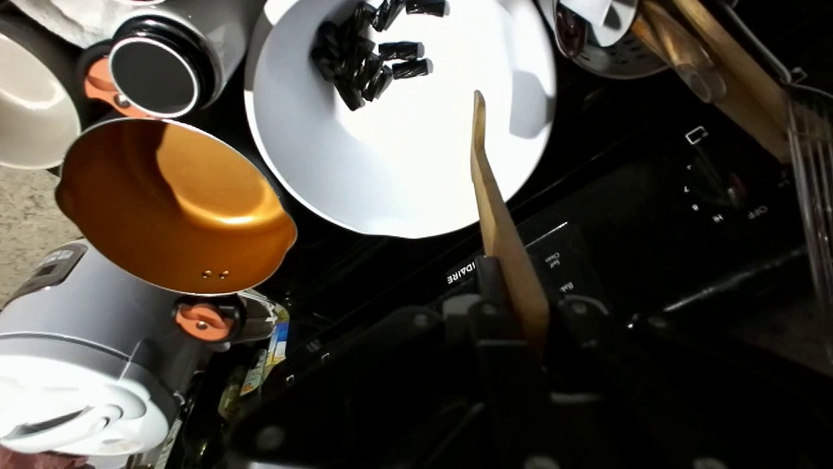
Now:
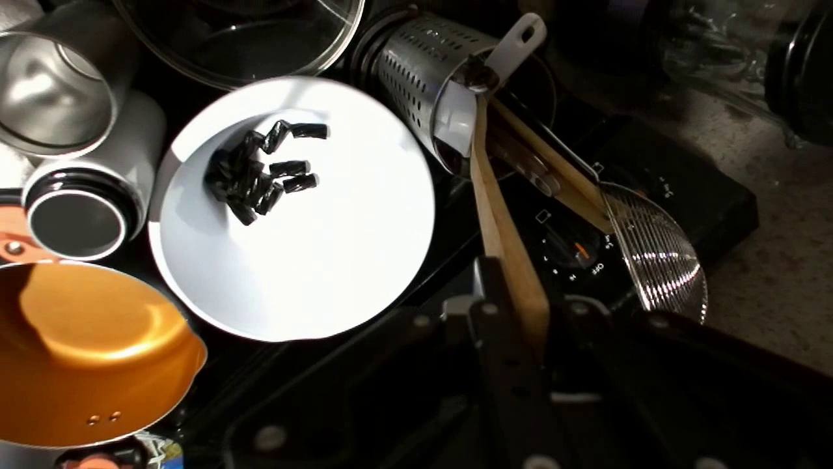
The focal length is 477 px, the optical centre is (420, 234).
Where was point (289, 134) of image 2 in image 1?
[402, 8]
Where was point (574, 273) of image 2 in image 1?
[722, 213]
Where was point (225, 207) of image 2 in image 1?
[332, 88]
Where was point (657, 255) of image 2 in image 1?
out of view
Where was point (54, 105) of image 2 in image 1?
out of view
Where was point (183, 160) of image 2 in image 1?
[274, 23]
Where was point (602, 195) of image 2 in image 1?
[788, 102]
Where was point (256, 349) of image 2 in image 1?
[358, 238]
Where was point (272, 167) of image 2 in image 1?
[382, 47]
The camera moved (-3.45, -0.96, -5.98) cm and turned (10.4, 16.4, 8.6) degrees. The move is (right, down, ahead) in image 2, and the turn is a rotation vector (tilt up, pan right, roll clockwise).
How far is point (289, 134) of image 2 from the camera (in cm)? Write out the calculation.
Match in image 1: (402, 8)
Lens distortion: small
Without the rotation = (402, 8) rotated by (-10.4, -16.4, -8.6) degrees = (238, 112)
Disparity in x = 238 − 289 = -51 px
Pixels from centre = 238 − 420 = -182 px
Depth = (focal length × move right − pixels from centre × move ahead) ÷ disparity = (477 × (-3.45) − (-182) × (-5.98)) ÷ (-51) = (-1645.65 − 1088.36) ÷ (-51) = -2734.01 ÷ (-51) = 53.6 cm
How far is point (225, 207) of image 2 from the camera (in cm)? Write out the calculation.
Match in image 1: (332, 88)
Lens distortion: small
Without the rotation = (332, 88) rotated by (-10.4, -16.4, -8.6) degrees = (169, 195)
Disparity in x = 169 − 225 = -56 px
Pixels from centre = 169 − 420 = -251 px
Depth = (focal length × move right − pixels from centre × move ahead) ÷ disparity = (477 × (-3.45) − (-251) × (-5.98)) ÷ (-56) = (-1645.65 − 1500.98) ÷ (-56) = -3146.63 ÷ (-56) = 56.2 cm
